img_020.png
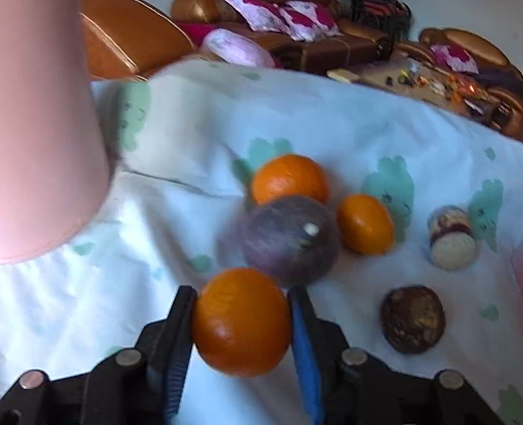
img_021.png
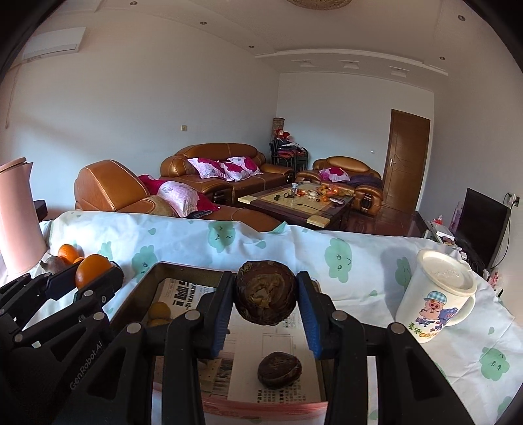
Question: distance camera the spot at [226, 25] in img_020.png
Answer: 194cm.

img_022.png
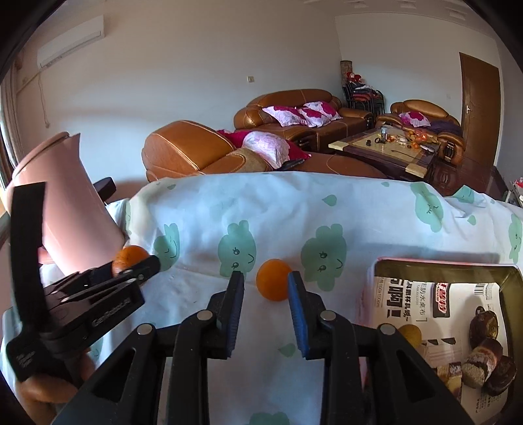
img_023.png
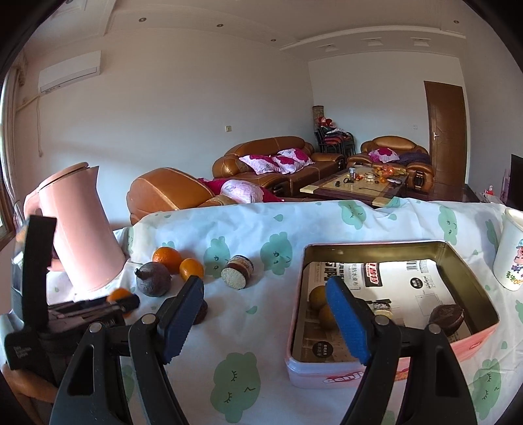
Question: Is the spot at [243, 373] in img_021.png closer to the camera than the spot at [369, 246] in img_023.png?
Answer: Yes.

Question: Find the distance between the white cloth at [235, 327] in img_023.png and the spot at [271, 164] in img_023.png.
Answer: 236cm.

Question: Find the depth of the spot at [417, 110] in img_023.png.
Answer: 257cm.

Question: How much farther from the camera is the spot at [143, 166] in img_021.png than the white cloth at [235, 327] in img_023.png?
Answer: 197cm.

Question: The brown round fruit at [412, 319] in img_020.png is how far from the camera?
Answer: 15cm.

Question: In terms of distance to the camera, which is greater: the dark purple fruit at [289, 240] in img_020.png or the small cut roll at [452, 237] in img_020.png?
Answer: The small cut roll.

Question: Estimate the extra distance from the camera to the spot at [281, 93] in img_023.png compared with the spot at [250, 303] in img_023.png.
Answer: 302cm.

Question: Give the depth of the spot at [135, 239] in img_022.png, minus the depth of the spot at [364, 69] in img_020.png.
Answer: -144cm.

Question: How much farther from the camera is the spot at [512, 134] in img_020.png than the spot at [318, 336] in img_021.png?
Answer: 243cm.

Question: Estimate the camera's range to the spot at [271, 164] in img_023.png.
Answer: 239cm.

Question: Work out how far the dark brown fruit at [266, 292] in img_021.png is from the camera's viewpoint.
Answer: 10cm.

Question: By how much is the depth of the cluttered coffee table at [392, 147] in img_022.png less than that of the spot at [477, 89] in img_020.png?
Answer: 52cm.

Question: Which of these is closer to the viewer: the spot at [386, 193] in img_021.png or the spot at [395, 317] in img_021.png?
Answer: The spot at [395, 317] in img_021.png.

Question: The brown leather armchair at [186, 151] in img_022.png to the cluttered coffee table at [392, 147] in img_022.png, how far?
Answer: 152cm.

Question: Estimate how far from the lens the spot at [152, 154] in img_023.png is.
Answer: 198cm.

